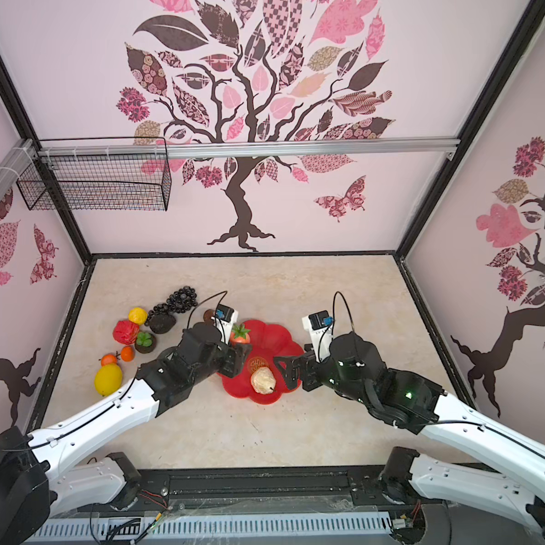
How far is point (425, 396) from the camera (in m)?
0.503
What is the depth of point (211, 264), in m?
1.210
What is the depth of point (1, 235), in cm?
82.2
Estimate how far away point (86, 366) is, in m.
0.957
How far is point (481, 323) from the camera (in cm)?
82.7
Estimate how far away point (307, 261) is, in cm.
122.6
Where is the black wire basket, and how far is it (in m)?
(53, 183), 1.002 m
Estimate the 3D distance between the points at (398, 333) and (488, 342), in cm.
22.6
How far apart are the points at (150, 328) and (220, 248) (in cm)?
42.8
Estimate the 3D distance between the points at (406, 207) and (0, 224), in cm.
123.8
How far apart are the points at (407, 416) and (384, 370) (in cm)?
7.5
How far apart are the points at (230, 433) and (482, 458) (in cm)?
53.1
